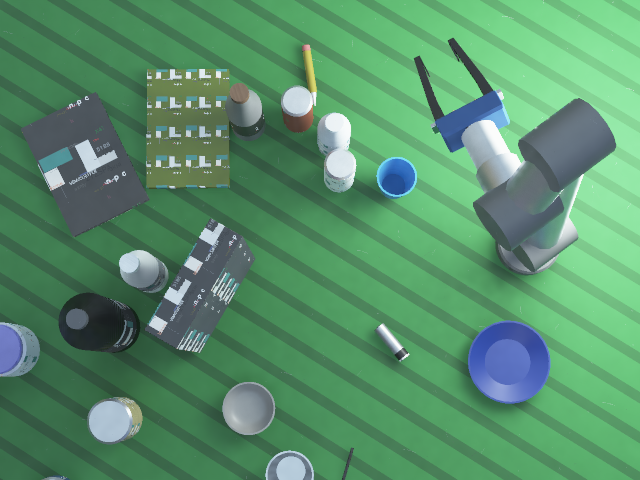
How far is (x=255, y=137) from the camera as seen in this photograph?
1.968 m

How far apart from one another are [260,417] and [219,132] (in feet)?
1.643

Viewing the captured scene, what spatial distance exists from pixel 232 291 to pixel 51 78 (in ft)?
1.671

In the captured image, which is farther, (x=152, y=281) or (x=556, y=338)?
(x=556, y=338)

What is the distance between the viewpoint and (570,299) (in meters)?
1.952

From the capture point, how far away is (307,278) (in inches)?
77.02

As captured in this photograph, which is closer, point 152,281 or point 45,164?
point 152,281

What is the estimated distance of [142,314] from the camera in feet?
6.395

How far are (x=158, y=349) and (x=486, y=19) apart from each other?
0.824 meters

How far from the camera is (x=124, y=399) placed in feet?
6.153

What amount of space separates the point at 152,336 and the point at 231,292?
170 millimetres

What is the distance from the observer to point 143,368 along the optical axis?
6.359ft

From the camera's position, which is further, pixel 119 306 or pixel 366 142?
pixel 366 142

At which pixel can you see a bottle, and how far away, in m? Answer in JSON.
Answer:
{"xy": [333, 133], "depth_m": 1.840}

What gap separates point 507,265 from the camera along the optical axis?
1.931 metres

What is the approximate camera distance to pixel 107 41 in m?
2.006

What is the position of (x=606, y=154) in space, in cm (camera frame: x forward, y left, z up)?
(141.0, -36.0, 10.7)

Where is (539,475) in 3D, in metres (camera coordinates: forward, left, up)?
(1.916, -0.375, -0.402)
